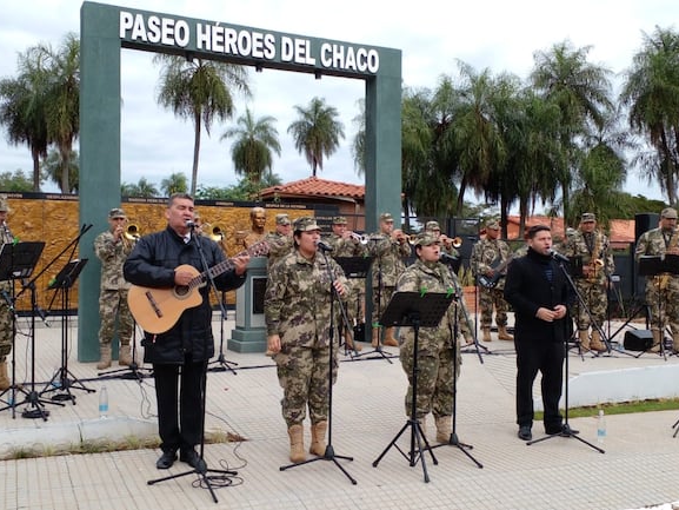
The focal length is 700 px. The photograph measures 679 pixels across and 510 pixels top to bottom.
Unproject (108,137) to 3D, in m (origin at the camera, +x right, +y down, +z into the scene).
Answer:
(-3.42, -1.75, 10.37)

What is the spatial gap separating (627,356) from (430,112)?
23.1 meters

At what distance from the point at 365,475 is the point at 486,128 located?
90.7 feet

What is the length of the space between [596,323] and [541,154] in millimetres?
21865

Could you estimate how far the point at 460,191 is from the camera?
33.5 metres

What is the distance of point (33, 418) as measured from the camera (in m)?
6.83

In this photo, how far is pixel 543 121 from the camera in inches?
1270

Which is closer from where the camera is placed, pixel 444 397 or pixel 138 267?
pixel 138 267

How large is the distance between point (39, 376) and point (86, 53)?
4654 mm

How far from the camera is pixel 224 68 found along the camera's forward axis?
28290 millimetres

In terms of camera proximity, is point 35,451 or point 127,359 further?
point 127,359

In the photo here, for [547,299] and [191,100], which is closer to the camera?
[547,299]

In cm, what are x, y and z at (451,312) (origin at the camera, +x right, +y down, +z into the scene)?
(105, 54, 663)

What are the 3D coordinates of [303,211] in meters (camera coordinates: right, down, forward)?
(-0.92, -1.10, 17.75)

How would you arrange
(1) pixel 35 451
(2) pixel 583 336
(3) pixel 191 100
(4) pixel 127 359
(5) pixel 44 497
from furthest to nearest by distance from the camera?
(3) pixel 191 100 → (2) pixel 583 336 → (4) pixel 127 359 → (1) pixel 35 451 → (5) pixel 44 497

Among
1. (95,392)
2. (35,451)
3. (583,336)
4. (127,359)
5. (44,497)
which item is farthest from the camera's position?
(583,336)

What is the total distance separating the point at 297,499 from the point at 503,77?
30.2m

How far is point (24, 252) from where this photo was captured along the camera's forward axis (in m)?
7.01

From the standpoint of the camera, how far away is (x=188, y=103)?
93.3ft

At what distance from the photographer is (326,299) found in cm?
626

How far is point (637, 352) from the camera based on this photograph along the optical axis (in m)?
12.0

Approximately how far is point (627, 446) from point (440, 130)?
89.3 feet

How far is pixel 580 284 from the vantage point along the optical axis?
1225cm
